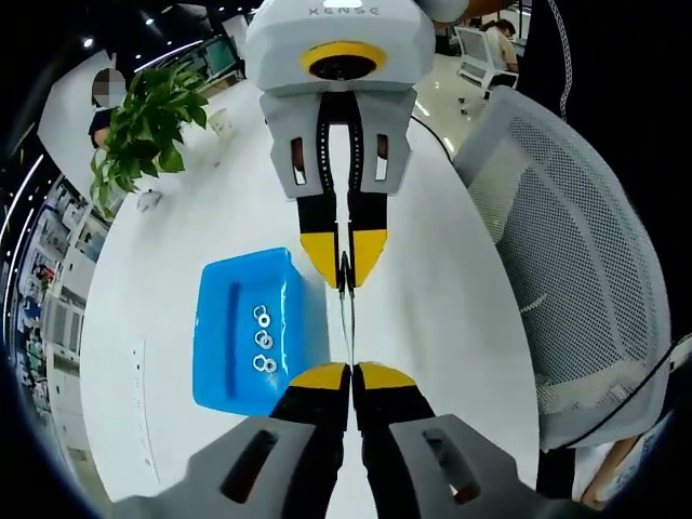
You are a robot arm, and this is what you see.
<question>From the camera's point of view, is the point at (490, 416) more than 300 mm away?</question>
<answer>No.</answer>
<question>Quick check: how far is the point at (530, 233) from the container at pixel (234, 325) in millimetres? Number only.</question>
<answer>421</answer>
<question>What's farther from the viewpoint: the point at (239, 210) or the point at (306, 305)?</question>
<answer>point at (239, 210)</answer>
